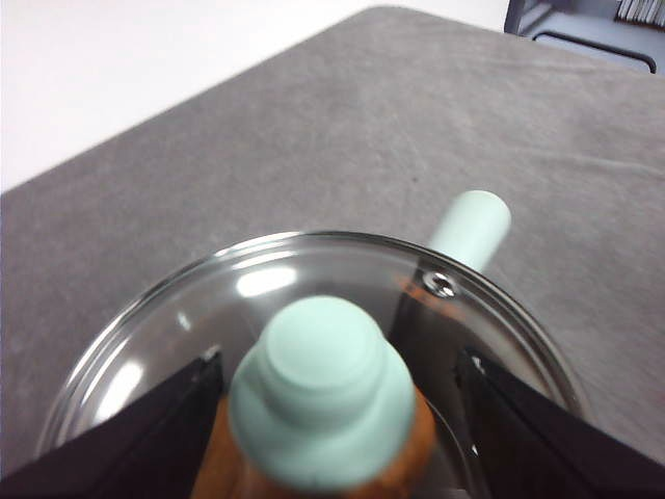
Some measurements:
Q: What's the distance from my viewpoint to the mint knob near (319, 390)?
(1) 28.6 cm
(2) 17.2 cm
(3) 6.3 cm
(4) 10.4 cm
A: 4
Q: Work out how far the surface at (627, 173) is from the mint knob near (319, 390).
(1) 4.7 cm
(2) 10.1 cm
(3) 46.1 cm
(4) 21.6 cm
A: 3
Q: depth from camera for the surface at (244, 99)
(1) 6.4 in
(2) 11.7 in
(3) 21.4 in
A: 3
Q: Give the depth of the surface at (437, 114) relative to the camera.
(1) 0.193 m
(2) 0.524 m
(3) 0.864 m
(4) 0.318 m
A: 2
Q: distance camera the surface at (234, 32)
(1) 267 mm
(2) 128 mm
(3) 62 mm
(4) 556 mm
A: 4
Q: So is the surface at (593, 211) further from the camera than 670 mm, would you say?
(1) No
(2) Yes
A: 1
